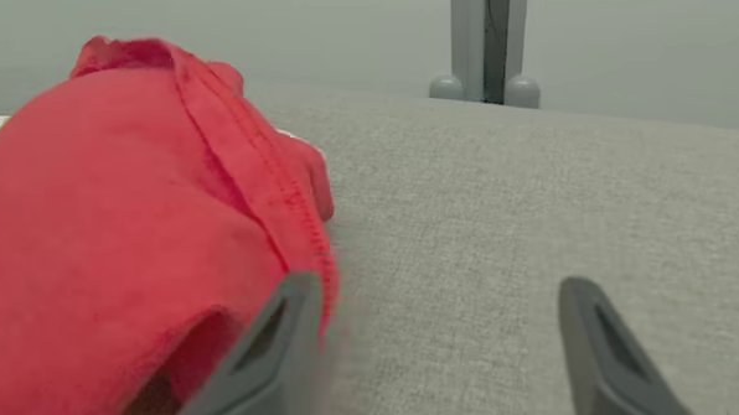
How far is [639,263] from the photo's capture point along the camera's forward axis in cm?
21.0

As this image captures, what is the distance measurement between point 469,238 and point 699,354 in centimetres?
9.1

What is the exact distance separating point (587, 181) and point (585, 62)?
417 millimetres

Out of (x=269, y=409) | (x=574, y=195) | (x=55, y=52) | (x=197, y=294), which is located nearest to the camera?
(x=269, y=409)

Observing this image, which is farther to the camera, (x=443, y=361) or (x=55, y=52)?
(x=55, y=52)

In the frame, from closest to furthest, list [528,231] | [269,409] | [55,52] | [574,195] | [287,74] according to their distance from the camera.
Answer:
1. [269,409]
2. [528,231]
3. [574,195]
4. [287,74]
5. [55,52]

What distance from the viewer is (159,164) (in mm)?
172

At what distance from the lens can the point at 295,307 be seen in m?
0.096

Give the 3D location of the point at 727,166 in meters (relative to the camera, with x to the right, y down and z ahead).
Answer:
(0.169, -0.020, 0.271)

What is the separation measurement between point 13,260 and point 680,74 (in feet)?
2.058

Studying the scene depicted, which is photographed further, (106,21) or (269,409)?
(106,21)

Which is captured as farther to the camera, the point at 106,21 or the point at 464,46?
the point at 106,21

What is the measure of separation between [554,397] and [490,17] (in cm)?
55.7

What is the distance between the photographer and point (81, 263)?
5.46 inches

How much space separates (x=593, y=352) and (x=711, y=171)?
227 mm

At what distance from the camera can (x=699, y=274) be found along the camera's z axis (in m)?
0.203

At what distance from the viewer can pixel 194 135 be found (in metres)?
0.193

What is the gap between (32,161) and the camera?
0.553ft

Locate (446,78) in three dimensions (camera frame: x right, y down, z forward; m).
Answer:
(0.087, -0.142, 0.683)

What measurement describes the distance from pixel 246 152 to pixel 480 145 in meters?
0.146

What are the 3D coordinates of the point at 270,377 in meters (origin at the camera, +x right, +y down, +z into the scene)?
(-0.013, 0.023, 0.083)

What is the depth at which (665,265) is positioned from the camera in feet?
0.682

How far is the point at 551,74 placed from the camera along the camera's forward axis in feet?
2.152
